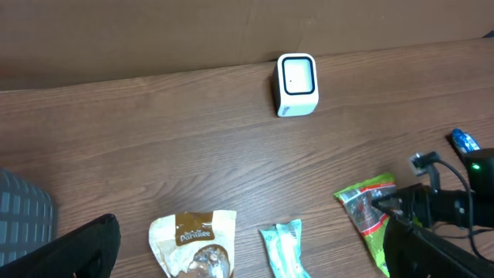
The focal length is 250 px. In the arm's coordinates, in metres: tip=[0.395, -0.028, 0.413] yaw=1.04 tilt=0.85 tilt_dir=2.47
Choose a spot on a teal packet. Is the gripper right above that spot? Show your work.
Teal packet: pixel (282, 236)
Going straight down, the gripper lands at: (211, 237)
Offset right in the picture ≈ 0.136 m
Offset up in the picture ≈ 0.004 m
Picture right, in the arm's axes = (cos(yaw), sin(yaw)) = (cos(1.04), sin(1.04)) = (0.506, 0.862)
Picture up, in the arm's axes = (-sin(yaw), cos(yaw)) = (-0.862, 0.506)
Move = offset right × picture right + offset up × picture up = 0.136 × (0.506, 0.862) + 0.004 × (-0.862, 0.506) = (0.065, 0.119) m
Goal = tip + move = (0.395, -0.028) + (0.065, 0.119) = (0.460, 0.091) m
Distance to move = √(0.065² + 0.119²) = 0.136 m
Lined up (within 0.02 m)? 0.136 ≥ 0.02, so no
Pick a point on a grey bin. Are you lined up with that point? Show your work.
Grey bin: pixel (28, 208)
Going straight down, the gripper lands at: (211, 237)
Offset right in the picture ≈ -0.269 m
Offset up in the picture ≈ 0.034 m
Picture right, in the arm's axes = (cos(yaw), sin(yaw)) = (cos(1.04), sin(1.04)) = (0.506, 0.862)
Picture up, in the arm's axes = (-sin(yaw), cos(yaw)) = (-0.862, 0.506)
Move = offset right × picture right + offset up × picture up = -0.269 × (0.506, 0.862) + 0.034 × (-0.862, 0.506) = (-0.165, -0.215) m
Goal = tip + move = (0.395, -0.028) + (-0.165, -0.215) = (0.230, -0.243) m
Distance to move = √((-0.165)² + (-0.215)²) = 0.271 m
Lined up (within 0.02 m)? 0.271 ≥ 0.02, so no
